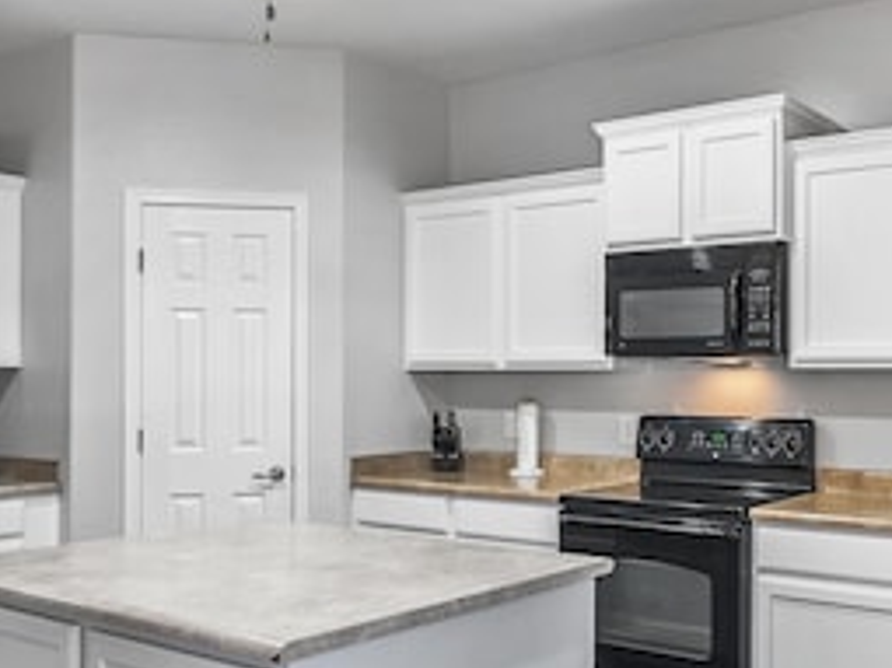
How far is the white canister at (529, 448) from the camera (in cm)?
473.8
